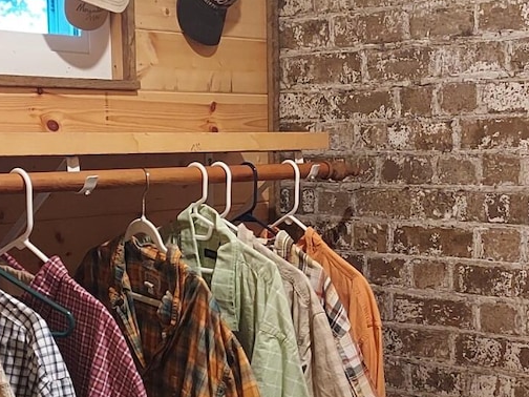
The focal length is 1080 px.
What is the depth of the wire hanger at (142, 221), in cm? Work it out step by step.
Endpoints: (144, 170), (163, 253)
Real span ≈ 15.6 cm
Apparent span = sqrt((163 - 144)^2 + (253 - 170)^2) = 85 px
Distance from the camera = focal length * real span / apparent span = 1080 * 15.6 / 85 = 198.2 cm
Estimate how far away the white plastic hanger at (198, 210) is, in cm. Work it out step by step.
Endpoints: (207, 168), (193, 251)
Real span ≈ 15.9 cm
Apparent span = sqrt((207 - 193)^2 + (251 - 168)^2) = 84 px
Distance from the camera = focal length * real span / apparent span = 1080 * 15.9 / 84 = 204.4 cm
